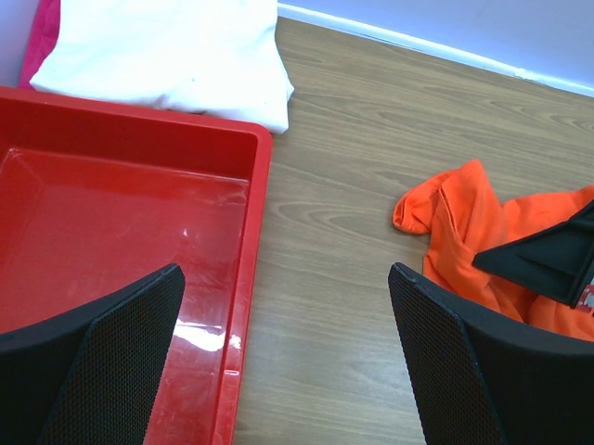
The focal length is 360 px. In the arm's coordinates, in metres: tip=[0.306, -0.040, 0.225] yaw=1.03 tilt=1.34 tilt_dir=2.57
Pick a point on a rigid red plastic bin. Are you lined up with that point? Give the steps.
Rigid red plastic bin: at (116, 192)
Going straight down, the gripper lands at: (260, 347)
Error right in the picture ~ -0.156 m
Error up in the picture ~ 0.150 m
Picture right, in the arm's axes = (cos(yaw), sin(yaw)) = (cos(1.03), sin(1.03)) = (0.515, 0.857)
Picture up, in the arm's axes = (-sin(yaw), cos(yaw)) = (-0.857, 0.515)
Move = error right * picture right + error up * picture up = -0.156 * (0.515, 0.857) + 0.150 * (-0.857, 0.515) = (-0.209, -0.056) m
Goal = tip + move = (0.306, -0.040) + (-0.209, -0.056) = (0.097, -0.096) m
Length of the move = sqrt((-0.209)**2 + (-0.056)**2) = 0.216 m
Lined up (within 0.02 m)? 0.216 >= 0.02, so no
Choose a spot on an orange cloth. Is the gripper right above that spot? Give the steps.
Orange cloth: at (455, 208)
Going straight down, the gripper lands at: (260, 347)
Error right in the picture ~ 0.200 m
Error up in the picture ~ 0.142 m
Picture right, in the arm's axes = (cos(yaw), sin(yaw)) = (cos(1.03), sin(1.03)) = (0.515, 0.857)
Picture up, in the arm's axes = (-sin(yaw), cos(yaw)) = (-0.857, 0.515)
Move = error right * picture right + error up * picture up = 0.200 * (0.515, 0.857) + 0.142 * (-0.857, 0.515) = (-0.019, 0.245) m
Goal = tip + move = (0.306, -0.040) + (-0.019, 0.245) = (0.287, 0.205) m
Length of the move = sqrt((-0.019)**2 + 0.245**2) = 0.246 m
Lined up (within 0.02 m)? 0.246 >= 0.02, so no
